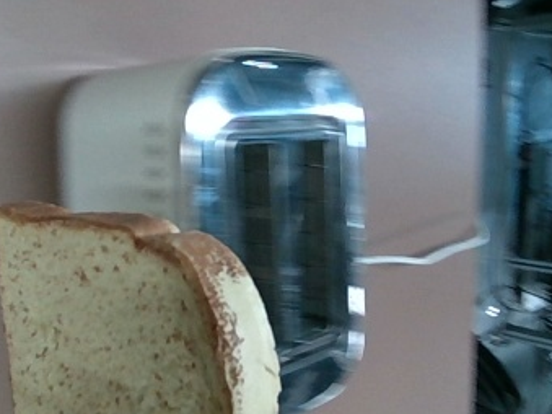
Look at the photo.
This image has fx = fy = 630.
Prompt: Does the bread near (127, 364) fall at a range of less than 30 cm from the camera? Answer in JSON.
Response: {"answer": true}

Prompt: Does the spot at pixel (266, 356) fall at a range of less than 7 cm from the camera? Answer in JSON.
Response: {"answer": false}

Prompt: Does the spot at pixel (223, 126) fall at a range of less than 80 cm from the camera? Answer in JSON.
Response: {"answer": true}

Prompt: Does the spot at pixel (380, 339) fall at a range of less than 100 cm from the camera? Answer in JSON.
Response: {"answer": true}

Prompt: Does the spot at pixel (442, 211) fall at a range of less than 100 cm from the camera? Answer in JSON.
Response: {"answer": true}

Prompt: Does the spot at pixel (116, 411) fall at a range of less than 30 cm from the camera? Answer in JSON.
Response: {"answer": true}

